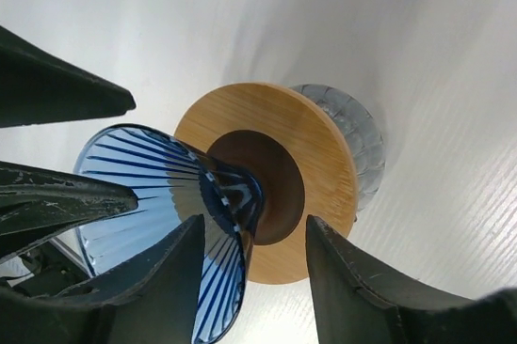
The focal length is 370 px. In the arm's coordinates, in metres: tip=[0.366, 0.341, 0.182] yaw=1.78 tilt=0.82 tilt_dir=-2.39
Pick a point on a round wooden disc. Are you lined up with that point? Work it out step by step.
Round wooden disc: at (273, 110)
Where the gripper would land if it went straight down: (311, 189)
Gap right in the picture ≈ -0.022 m
Gap up in the picture ≈ 0.042 m
Picture right, in the arm's axes = (cos(yaw), sin(yaw)) = (cos(1.78), sin(1.78)) = (-0.208, 0.978)
Picture up, in the arm's axes = (-sin(yaw), cos(yaw)) = (-0.978, -0.208)
Move = gap right · picture right + gap up · picture up = -0.022 · (-0.208, 0.978) + 0.042 · (-0.978, -0.208) = (-0.037, -0.030) m
New position = tip + move = (0.366, 0.341) + (-0.037, -0.030) = (0.329, 0.311) m
Length of the move = √((-0.037)² + (-0.030)²) = 0.048 m
Lined up (within 0.02 m)? 0.048 ≥ 0.02, so no
